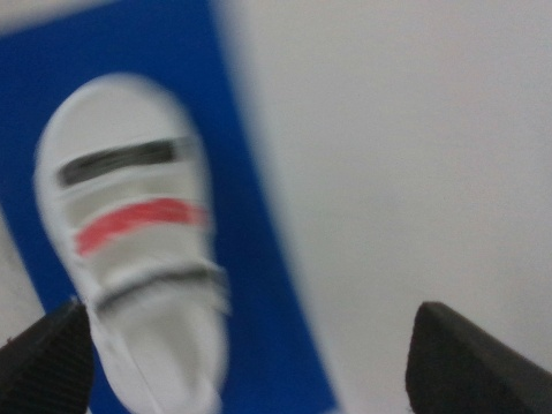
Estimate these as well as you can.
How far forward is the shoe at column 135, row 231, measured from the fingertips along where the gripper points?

1.6 inches.

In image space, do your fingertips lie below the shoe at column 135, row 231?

Yes.

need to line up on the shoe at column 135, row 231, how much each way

1.2 inches left, 0.5 inches up.

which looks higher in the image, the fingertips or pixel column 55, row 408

The fingertips.

